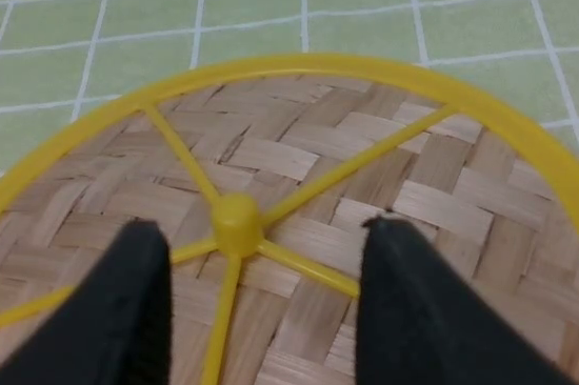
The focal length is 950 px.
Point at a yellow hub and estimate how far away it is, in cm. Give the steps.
Pixel: (237, 218)
Opposite edges: (237, 193), (237, 256)
Size in pixels = 256 - 193 = 63 px
True size ≈ 1.9 cm
Distance from the camera = focal length · true size / size in pixels = 950 · 1.9 / 63 = 28.7 cm
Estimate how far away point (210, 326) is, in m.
0.264
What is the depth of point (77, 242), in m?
0.299
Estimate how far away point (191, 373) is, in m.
0.254
